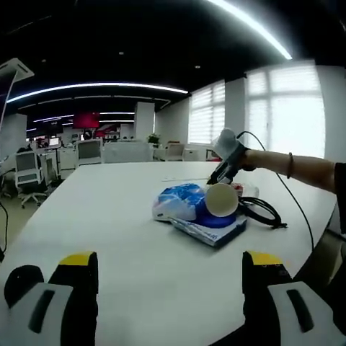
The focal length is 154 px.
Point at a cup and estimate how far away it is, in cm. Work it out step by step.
Pixel: (221, 199)
Edges: (221, 183), (221, 216)
Span in the image = 216 - 183 = 33 px
Physical span ≈ 7.1 cm
Depth = focal length · physical span / span in the image = 154 · 7.1 / 33 = 33.1 cm
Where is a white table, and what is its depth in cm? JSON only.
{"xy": [90, 222], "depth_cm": 29.0}
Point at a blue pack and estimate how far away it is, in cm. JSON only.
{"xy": [208, 220], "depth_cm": 30.1}
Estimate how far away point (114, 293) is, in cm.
13.8
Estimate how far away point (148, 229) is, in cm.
29.1
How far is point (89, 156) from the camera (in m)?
2.12
